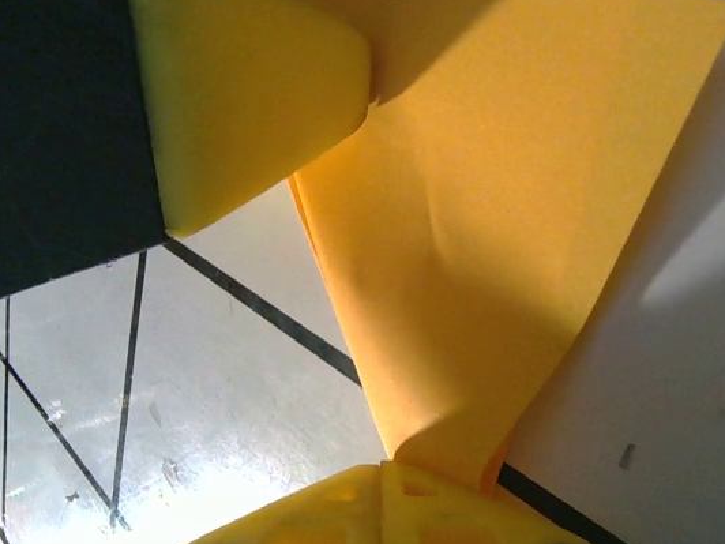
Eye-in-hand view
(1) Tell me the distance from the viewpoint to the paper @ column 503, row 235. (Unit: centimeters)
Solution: It's about 7.6cm away.
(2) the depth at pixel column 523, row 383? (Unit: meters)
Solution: Estimated at 0.077m.
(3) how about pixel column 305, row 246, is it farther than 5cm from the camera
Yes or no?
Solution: yes
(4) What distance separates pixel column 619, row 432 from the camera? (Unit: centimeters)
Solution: Depth: 7.1cm.
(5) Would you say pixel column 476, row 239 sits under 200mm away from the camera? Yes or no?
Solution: yes
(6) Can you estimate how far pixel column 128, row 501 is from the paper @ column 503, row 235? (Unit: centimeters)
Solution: Roughly 15.5cm.
